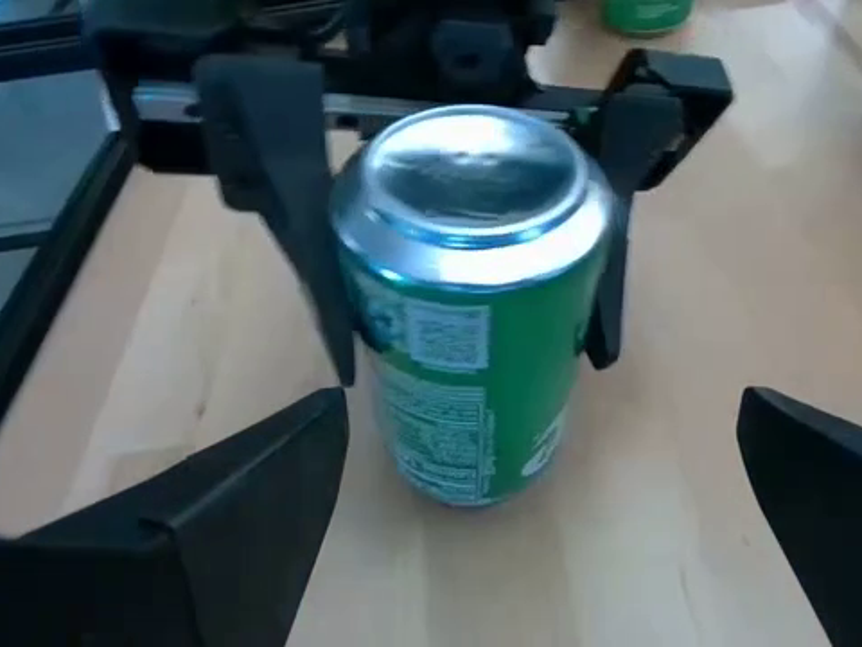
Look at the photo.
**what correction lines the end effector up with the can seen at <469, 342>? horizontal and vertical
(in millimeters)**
Left by 16 mm, up by 7 mm.

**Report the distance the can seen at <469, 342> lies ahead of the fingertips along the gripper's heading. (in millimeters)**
22 mm.

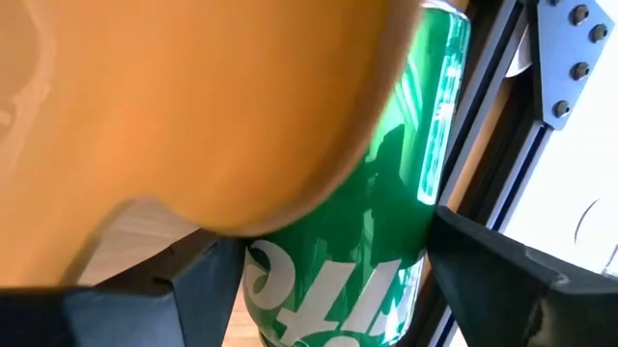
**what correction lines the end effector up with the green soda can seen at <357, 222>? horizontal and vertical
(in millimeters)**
Right by 2 mm, up by 16 mm.

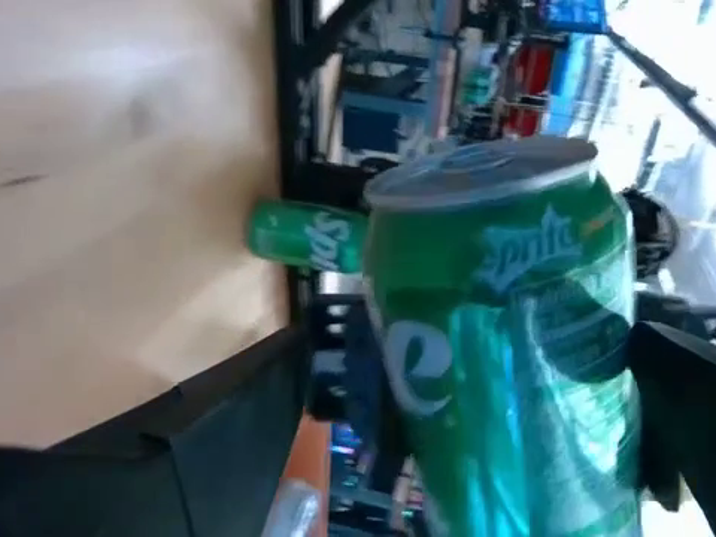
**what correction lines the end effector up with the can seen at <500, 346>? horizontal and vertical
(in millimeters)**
Right by 4 mm, up by 10 mm.

